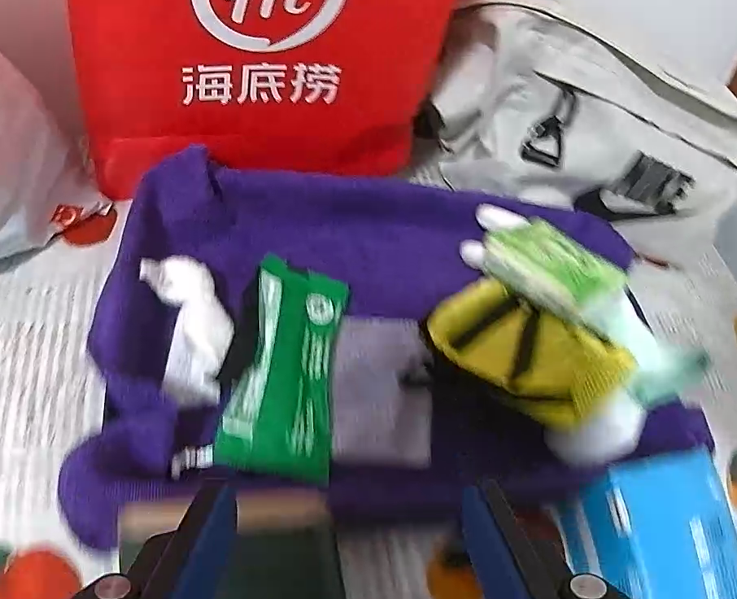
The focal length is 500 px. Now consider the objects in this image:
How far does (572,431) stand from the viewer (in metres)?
0.241

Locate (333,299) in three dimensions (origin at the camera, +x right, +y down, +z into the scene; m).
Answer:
(-0.020, 0.000, 0.293)

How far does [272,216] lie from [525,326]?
0.173 meters

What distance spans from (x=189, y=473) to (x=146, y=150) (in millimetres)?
211

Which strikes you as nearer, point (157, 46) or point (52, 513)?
point (52, 513)

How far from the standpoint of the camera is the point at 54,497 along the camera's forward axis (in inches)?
7.54

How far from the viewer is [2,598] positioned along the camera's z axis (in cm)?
15.3

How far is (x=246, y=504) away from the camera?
15.8 cm

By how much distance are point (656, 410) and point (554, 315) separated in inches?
4.03

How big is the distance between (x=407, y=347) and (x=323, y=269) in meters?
0.074

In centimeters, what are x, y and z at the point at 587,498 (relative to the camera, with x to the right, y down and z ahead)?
(11.3, 9.8, 22.2)

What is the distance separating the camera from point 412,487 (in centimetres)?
20.4

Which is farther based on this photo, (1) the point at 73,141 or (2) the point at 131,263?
(1) the point at 73,141

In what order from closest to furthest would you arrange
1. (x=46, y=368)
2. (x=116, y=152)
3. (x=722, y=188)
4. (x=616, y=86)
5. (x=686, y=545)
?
(x=686, y=545) < (x=46, y=368) < (x=116, y=152) < (x=616, y=86) < (x=722, y=188)

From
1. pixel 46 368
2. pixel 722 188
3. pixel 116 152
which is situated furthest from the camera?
pixel 722 188

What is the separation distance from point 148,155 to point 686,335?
44.6cm

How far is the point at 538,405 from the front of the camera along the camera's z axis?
223mm

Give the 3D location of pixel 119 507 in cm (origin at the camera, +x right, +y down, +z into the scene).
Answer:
(-9.4, 7.6, 15.9)

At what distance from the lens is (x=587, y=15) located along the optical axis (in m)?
0.294

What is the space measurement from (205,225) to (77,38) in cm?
14.5

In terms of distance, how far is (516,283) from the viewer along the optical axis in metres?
0.271

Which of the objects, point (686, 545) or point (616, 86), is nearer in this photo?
point (686, 545)

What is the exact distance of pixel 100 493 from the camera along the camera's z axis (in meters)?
0.163
